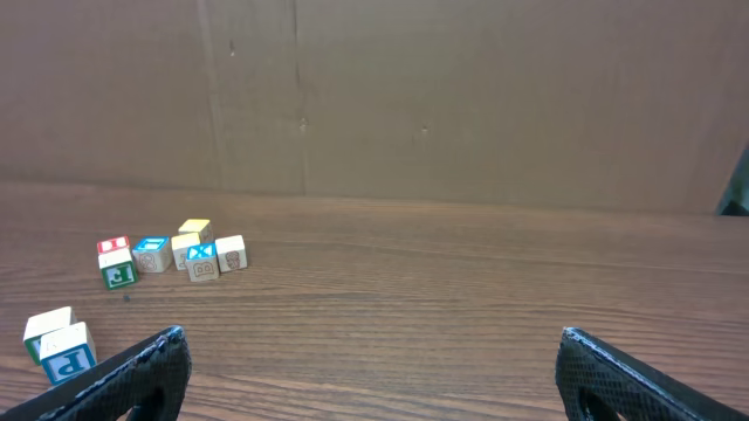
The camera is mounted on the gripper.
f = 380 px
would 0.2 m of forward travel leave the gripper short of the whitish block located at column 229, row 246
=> Yes.
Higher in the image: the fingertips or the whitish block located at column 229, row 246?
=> The whitish block located at column 229, row 246.
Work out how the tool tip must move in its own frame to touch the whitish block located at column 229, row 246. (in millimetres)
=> left by 165 / down by 149 / forward by 307
